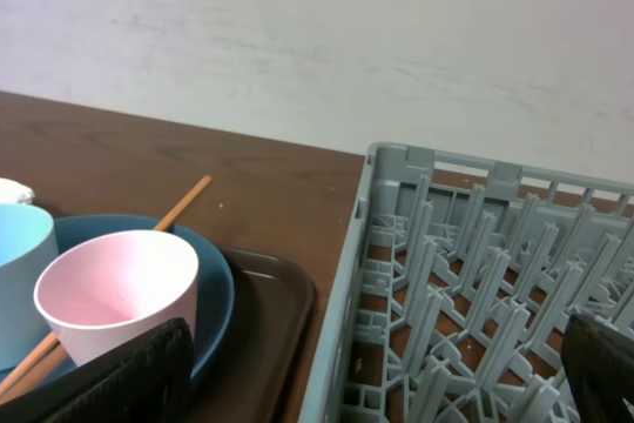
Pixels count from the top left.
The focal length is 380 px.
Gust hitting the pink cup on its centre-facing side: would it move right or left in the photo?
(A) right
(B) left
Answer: B
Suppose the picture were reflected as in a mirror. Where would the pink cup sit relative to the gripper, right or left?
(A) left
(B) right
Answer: B
